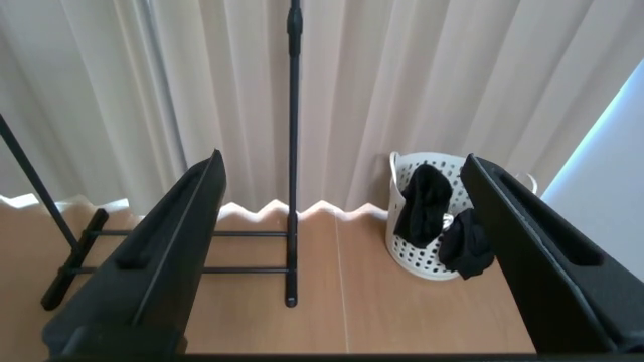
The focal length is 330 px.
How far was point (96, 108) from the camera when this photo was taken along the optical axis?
3.389 ft

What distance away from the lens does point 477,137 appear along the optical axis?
1.162m

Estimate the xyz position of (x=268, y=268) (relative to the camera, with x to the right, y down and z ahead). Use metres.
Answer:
(-0.182, 0.310, 1.152)

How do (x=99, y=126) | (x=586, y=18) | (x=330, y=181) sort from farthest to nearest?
(x=330, y=181) > (x=99, y=126) > (x=586, y=18)

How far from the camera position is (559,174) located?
1.243 m

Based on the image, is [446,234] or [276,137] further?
[276,137]

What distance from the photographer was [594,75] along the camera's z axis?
3.300 ft

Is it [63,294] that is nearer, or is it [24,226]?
[63,294]

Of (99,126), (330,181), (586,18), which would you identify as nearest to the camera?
(586,18)

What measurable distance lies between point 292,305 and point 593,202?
3.535 feet

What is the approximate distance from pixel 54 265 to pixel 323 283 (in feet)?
3.059

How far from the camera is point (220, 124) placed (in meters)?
1.111

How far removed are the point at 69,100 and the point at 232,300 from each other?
808 mm

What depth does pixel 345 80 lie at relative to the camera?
3.394ft

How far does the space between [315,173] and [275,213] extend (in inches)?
10.31

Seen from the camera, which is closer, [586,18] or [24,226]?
[586,18]

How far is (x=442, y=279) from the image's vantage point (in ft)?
3.816

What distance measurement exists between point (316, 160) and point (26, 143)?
3.301 ft

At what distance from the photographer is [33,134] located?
111.0 centimetres

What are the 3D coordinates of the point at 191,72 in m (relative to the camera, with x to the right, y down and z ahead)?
(-0.375, -0.316, 0.955)

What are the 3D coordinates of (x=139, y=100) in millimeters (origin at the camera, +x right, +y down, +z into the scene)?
(-577, -258, 1040)

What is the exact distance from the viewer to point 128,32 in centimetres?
90.1

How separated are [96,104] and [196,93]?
0.331 metres
